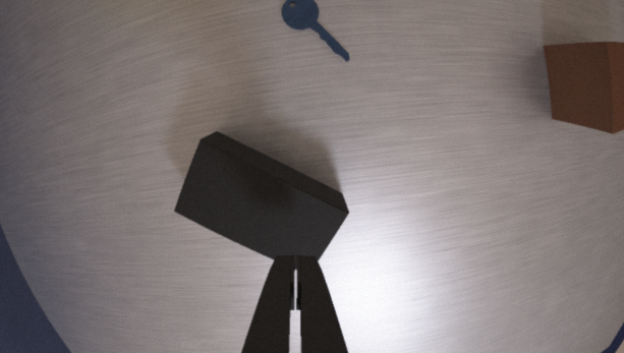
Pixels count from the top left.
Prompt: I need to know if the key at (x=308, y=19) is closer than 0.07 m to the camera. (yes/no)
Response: no

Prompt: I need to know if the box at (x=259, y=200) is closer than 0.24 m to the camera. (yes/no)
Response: yes

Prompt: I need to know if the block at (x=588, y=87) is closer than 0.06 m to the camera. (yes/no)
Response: no

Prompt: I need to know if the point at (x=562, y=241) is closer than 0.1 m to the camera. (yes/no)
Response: no

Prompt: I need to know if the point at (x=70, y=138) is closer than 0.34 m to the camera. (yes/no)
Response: yes

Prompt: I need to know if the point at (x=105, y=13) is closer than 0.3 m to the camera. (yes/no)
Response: yes

